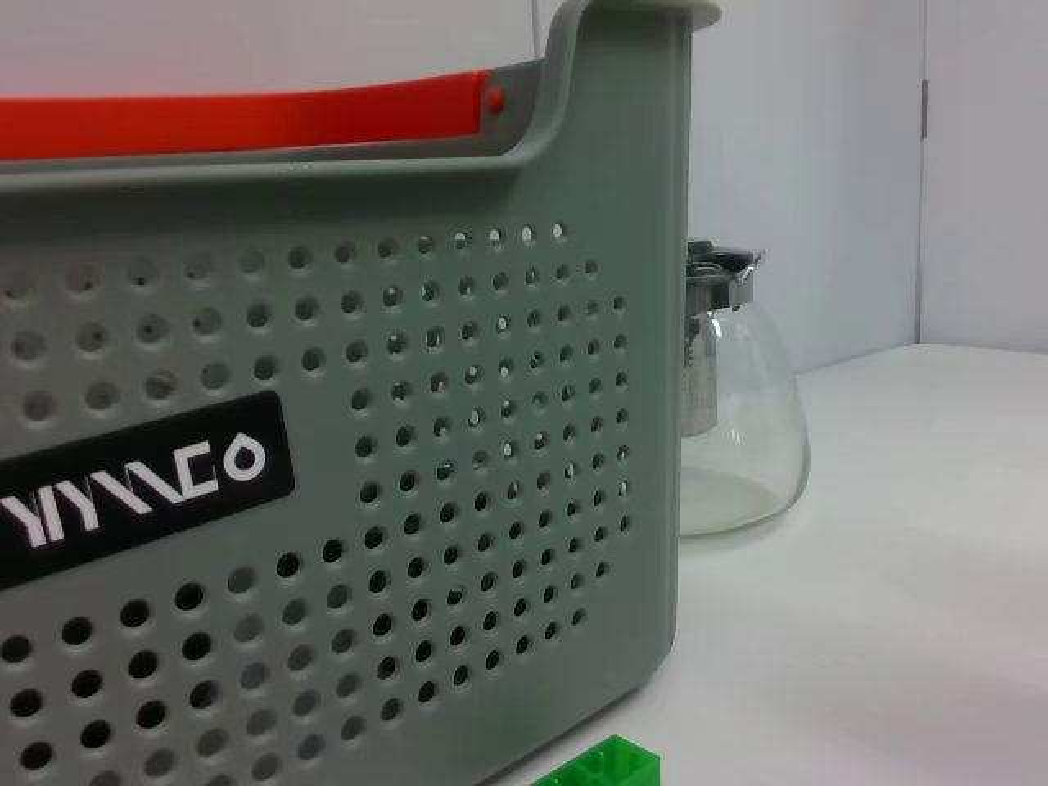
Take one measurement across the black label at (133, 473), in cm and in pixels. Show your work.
Physical span ≈ 2.1 cm
Endpoints: (122, 431), (152, 540)
Apparent span = √((152 - 122)² + (540 - 431)²) = 113 px
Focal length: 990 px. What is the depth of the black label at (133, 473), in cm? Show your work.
Distance = focal length · physical span / apparent span = 990 · 2.1 / 113 = 18.4 cm
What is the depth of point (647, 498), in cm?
28.1
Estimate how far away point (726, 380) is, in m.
0.424
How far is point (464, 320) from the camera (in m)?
0.227
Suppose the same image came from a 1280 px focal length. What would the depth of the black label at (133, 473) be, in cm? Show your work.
Distance = focal length · physical span / apparent span = 1280 · 2.1 / 113 = 23.8 cm
